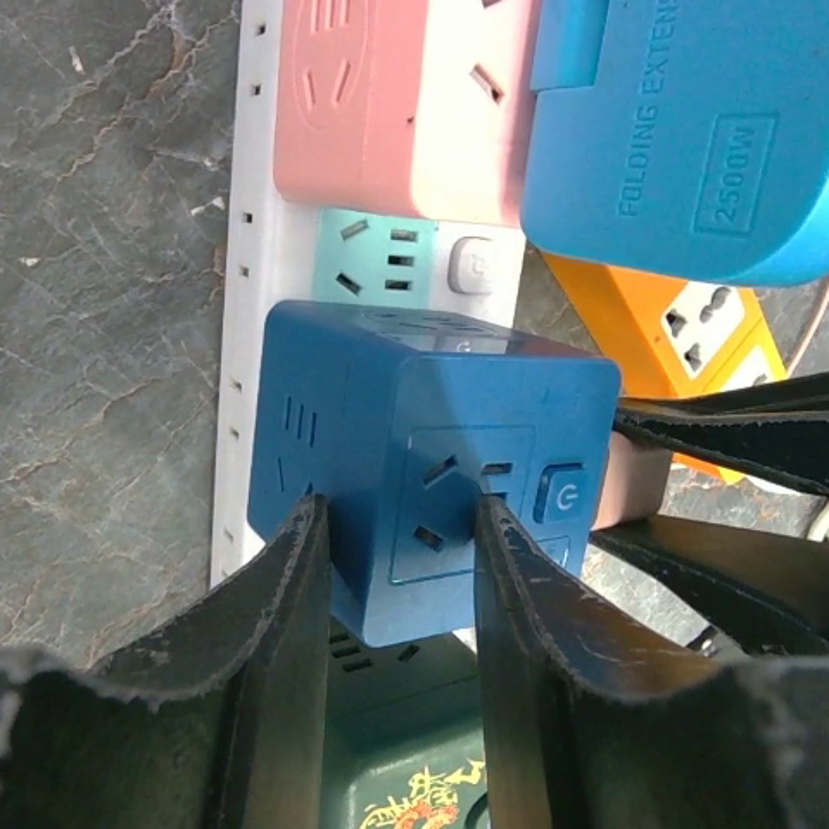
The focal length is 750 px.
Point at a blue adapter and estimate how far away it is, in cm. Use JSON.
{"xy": [430, 410], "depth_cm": 13.6}
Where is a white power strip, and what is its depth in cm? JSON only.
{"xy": [272, 225], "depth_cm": 17.0}
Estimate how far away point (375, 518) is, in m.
0.136
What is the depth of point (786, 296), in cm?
33.6
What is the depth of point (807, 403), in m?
0.191
